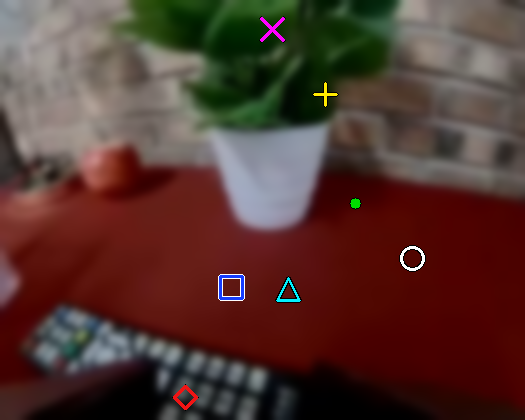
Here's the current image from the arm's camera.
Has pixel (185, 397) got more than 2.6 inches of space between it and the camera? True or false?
true
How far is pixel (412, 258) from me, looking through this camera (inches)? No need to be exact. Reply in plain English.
Approximately 8 inches.
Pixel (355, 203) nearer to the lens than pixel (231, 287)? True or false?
false
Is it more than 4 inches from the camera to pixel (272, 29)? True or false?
true
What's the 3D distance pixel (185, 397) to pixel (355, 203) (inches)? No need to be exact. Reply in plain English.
Just about 10 inches.
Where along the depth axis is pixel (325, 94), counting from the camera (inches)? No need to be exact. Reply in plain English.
Maybe 7 inches.
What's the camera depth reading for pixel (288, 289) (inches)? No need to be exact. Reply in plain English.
I'd estimate 7 inches.
